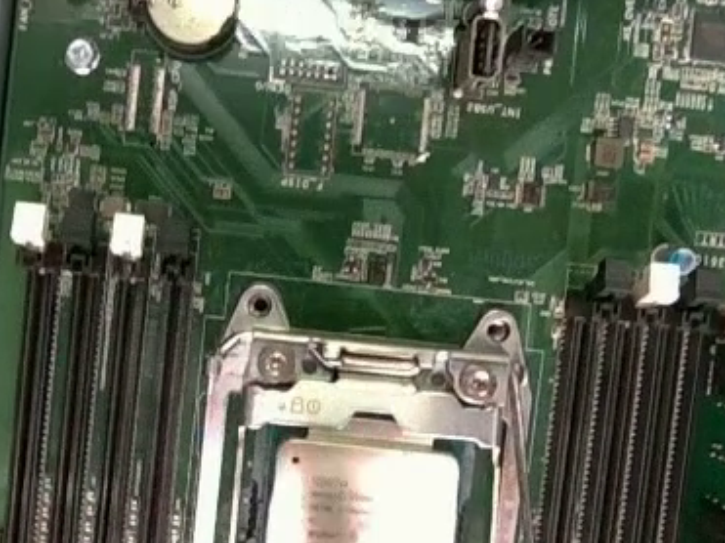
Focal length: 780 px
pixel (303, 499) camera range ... 171 mm.
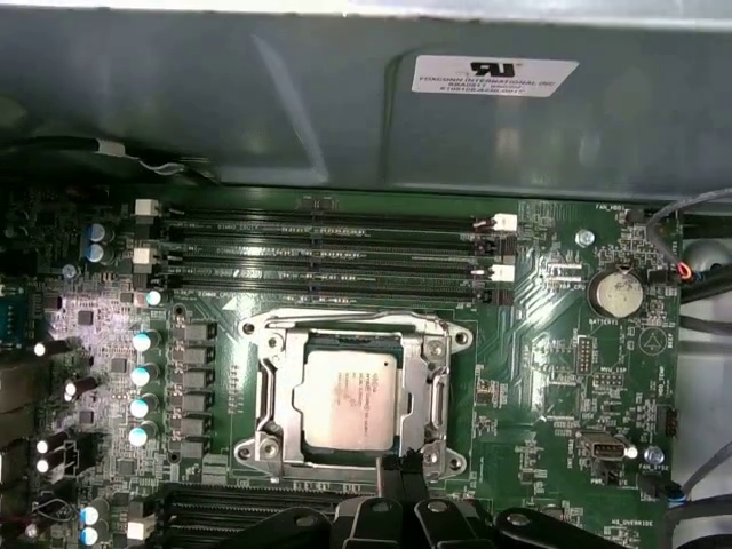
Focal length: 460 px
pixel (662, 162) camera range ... 142 mm.
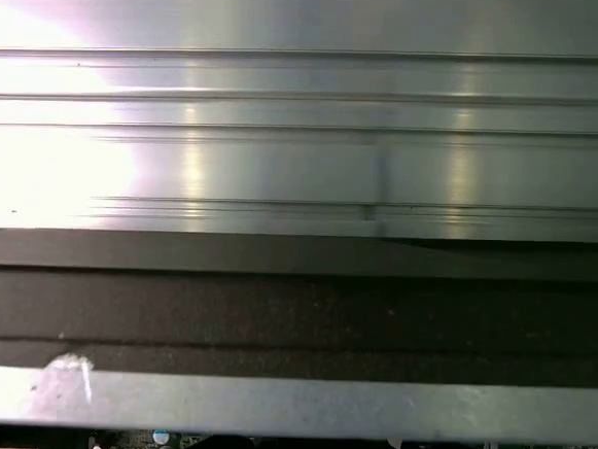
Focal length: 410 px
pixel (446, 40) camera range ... 218 mm.
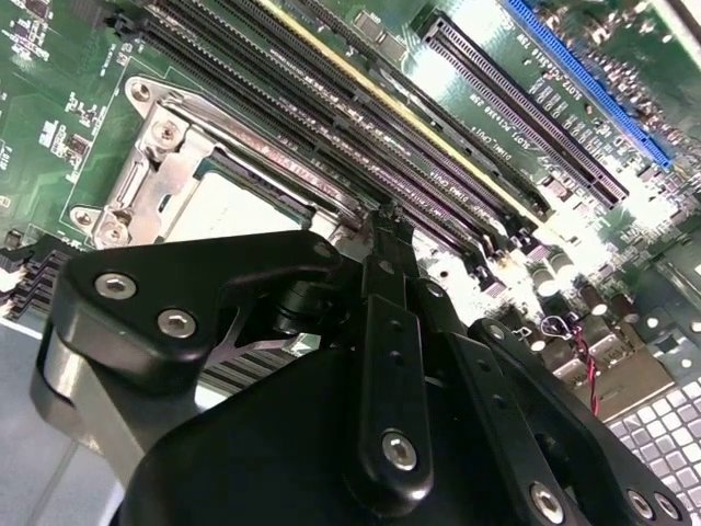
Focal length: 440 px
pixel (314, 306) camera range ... 108 mm.
